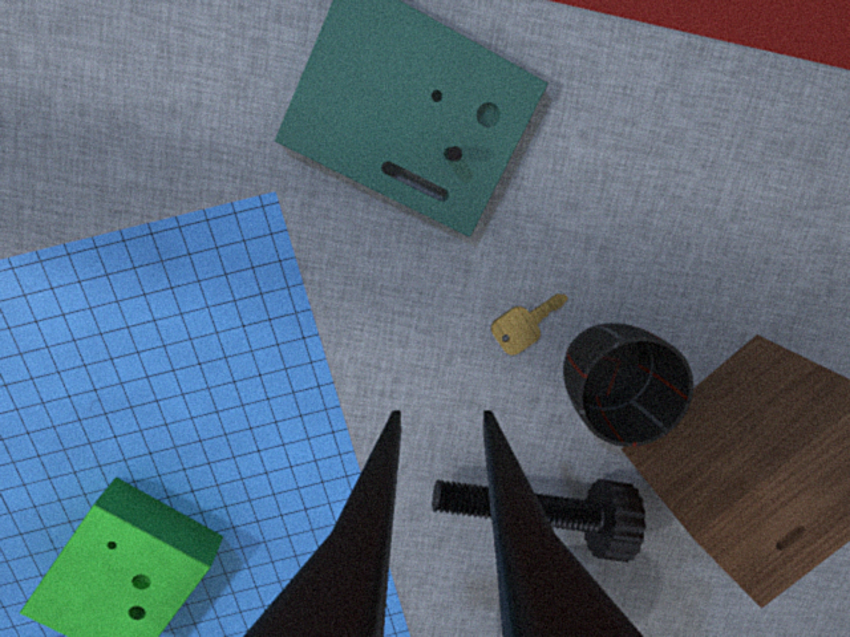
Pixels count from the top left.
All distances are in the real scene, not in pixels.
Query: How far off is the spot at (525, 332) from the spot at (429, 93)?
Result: 11.7 cm.
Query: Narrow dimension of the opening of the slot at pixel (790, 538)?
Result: 0.6 cm.
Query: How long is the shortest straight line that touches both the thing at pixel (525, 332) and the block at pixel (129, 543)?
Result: 17.3 cm.
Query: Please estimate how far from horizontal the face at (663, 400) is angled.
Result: 86 deg.
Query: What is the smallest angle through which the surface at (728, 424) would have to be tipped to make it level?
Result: 90 deg.
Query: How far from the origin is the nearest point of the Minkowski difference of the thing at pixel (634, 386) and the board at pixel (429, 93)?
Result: 6.9 cm.
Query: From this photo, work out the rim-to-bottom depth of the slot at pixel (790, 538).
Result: 0.4 cm.
